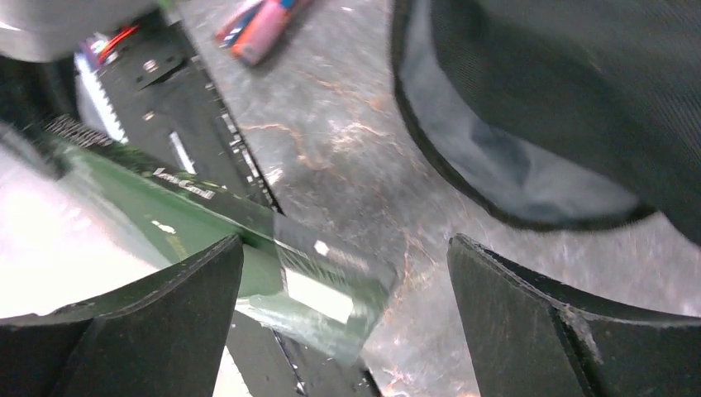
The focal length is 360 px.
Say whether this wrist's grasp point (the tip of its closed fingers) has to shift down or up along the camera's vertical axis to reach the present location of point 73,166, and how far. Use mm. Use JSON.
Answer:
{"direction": "up", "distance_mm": 33}

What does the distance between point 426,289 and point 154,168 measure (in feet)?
0.87

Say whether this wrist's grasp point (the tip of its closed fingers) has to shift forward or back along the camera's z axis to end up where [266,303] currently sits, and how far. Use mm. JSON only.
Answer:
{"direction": "forward", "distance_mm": 37}

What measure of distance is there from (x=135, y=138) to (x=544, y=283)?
1.386 ft

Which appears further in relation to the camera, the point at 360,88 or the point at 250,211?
the point at 360,88

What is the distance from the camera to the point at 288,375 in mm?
355

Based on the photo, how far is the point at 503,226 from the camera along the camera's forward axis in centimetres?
33.6

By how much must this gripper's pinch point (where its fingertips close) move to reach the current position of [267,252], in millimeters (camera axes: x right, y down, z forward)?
(-33, 6, 2)

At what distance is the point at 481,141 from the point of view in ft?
0.90

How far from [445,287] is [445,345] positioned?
5.5 centimetres

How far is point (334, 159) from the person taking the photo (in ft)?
1.19

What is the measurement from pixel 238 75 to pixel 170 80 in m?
0.08

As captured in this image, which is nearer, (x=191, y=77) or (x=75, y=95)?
(x=75, y=95)

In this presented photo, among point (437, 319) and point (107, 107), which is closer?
point (437, 319)

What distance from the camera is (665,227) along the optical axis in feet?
1.04

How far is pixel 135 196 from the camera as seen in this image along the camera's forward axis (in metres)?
0.17

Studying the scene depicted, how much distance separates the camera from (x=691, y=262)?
1.026ft

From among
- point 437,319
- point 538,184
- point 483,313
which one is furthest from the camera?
point 437,319

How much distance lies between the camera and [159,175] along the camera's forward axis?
154mm

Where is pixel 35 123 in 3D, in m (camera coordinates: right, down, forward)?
(-0.138, -0.034, 0.156)

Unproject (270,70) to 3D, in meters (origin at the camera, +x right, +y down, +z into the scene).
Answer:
(-0.082, -0.136, 0.377)

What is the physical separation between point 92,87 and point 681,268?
622 mm

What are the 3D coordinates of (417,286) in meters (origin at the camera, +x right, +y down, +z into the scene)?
(0.066, 0.084, 0.345)

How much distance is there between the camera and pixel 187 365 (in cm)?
9.7

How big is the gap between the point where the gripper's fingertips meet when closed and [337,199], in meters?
0.21

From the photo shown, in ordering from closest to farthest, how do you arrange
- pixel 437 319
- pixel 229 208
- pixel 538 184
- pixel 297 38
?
pixel 229 208 → pixel 538 184 → pixel 437 319 → pixel 297 38

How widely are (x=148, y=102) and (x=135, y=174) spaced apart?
11.23 inches
